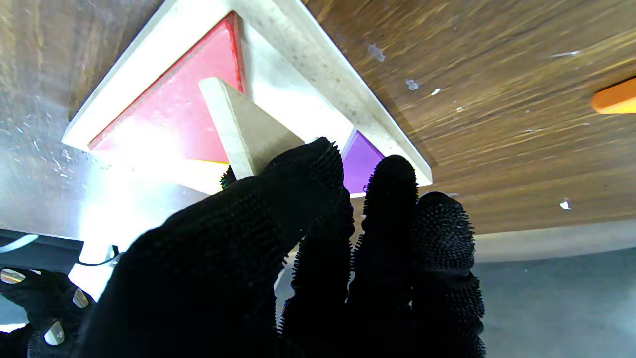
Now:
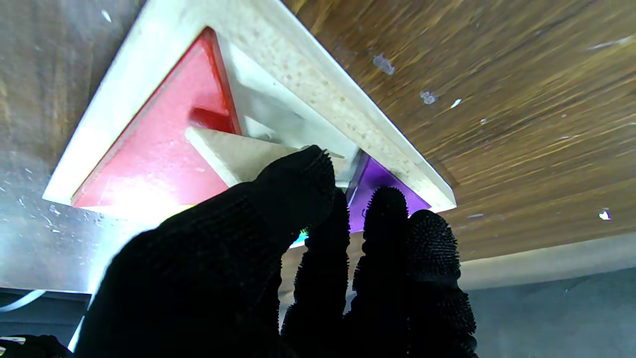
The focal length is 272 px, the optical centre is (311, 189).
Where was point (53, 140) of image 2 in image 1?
[77, 89]
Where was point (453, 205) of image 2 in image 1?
[430, 182]
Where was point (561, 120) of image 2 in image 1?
[525, 115]
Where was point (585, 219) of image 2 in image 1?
[548, 206]
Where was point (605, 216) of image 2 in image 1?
[566, 205]
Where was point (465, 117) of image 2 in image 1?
[443, 104]
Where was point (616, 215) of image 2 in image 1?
[576, 206]
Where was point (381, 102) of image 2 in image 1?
[372, 84]
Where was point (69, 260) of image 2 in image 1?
[72, 205]
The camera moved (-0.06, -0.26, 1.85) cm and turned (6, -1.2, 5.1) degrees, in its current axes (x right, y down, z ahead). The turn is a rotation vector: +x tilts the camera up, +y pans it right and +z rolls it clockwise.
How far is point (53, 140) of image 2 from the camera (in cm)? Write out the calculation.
Match in image 1: (77, 89)
Lens distortion: small
Corrected for the turn = (77, 89) rotated by (-6, 1.2, -5.1) degrees = (87, 141)
Parallax in x = 87 - 53 = 34 px
Pixels from centre = 87 - 311 = -224 px
Depth = (focal length * move right - pixels from centre * move ahead) / parallax = (272 * (-0.06) - (-224) * 1.85) / 34 = (-16.32 - (-414.4)) / 34 = 398.08 / 34 = 11.7 cm
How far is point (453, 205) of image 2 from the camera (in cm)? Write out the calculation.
Match in image 1: (430, 182)
Lens distortion: small
Corrected for the turn = (430, 182) rotated by (-6, 1.2, -5.1) degrees = (437, 200)
Parallax in x = 437 - 453 = -16 px
Pixels from centre = 437 - 311 = 126 px
Depth = (focal length * move right - pixels from centre * move ahead) / parallax = (272 * (-0.06) - 126 * 1.85) / (-16) = (-16.32 - 233.1) / (-16) = -249.42 / (-16) = 15.6 cm
